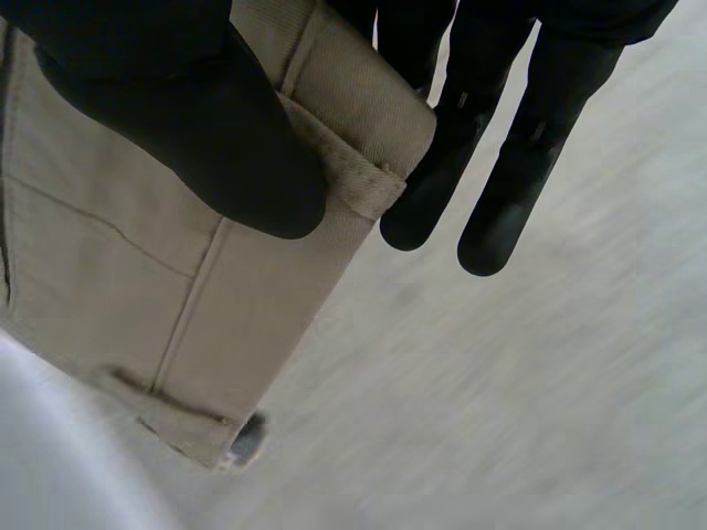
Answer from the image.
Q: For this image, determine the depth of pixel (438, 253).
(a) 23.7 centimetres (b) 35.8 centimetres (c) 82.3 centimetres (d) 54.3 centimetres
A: d
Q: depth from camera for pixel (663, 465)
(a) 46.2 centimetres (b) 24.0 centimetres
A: a
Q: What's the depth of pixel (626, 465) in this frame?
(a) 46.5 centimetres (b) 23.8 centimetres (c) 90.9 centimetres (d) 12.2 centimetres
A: a
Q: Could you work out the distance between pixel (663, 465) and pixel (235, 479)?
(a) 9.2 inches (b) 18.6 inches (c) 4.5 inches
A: b
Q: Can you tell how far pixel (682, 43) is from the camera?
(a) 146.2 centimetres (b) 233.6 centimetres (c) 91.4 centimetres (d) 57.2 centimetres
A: d
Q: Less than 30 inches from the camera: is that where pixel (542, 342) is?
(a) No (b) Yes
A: b
